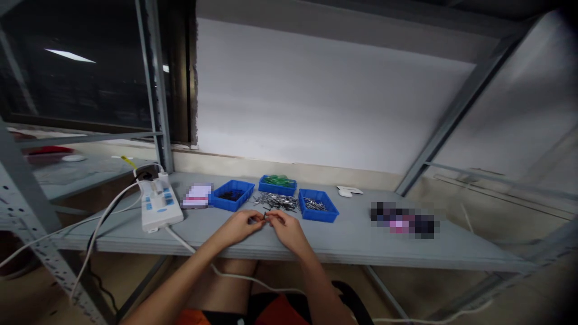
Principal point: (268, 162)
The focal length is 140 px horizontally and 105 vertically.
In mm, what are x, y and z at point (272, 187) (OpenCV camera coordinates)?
(17, 128, 540)

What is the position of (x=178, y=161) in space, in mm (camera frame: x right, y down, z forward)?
(-408, -3, 647)

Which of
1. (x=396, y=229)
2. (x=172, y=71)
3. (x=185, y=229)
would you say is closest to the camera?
(x=185, y=229)

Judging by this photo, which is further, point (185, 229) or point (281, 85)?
point (281, 85)

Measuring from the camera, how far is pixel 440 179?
2.270 ft

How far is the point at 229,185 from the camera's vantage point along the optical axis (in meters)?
0.519

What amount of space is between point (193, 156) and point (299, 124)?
510mm

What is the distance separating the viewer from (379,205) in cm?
45.4

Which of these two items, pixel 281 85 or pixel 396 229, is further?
pixel 281 85

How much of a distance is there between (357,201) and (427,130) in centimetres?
50.0

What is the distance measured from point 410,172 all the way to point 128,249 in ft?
3.573

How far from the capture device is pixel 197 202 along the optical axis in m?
0.424

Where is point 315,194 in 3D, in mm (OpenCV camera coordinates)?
(179, 162, 530)

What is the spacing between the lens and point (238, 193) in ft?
1.662

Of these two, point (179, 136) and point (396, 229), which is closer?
point (396, 229)

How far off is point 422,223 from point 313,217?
31.4cm

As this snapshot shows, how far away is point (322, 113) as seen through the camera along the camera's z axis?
59.5 centimetres

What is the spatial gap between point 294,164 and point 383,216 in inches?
15.13

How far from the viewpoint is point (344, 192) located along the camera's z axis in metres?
0.605

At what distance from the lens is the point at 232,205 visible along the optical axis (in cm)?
39.5

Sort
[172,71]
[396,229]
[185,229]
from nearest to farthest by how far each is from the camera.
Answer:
1. [185,229]
2. [396,229]
3. [172,71]

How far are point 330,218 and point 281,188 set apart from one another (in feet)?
0.651

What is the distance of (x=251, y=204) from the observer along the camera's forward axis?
1.490 feet
